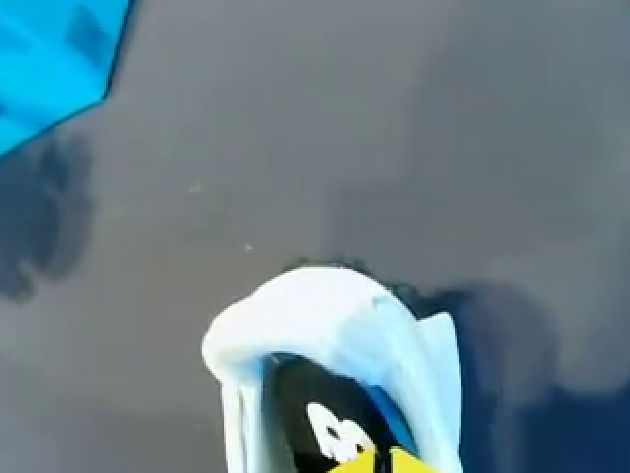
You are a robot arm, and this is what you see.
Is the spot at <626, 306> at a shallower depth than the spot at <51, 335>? yes
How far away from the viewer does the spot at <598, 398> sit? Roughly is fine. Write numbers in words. seventeen centimetres
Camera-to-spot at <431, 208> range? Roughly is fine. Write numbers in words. twenty-one centimetres
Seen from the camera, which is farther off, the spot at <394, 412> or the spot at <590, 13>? the spot at <590, 13>
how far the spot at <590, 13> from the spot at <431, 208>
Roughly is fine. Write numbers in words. nineteen centimetres
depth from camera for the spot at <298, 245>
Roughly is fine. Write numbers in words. twenty-three centimetres
